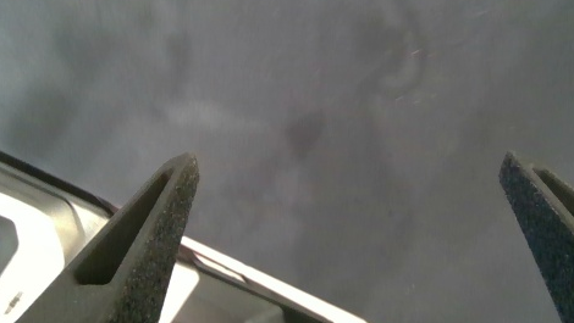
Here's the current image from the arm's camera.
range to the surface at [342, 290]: 36.6 centimetres.
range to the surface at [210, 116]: 25.2 centimetres.
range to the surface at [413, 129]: 26.1 centimetres.
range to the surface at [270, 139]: 26.3 centimetres.
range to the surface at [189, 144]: 26.4 centimetres.
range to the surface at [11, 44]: 22.3 centimetres.
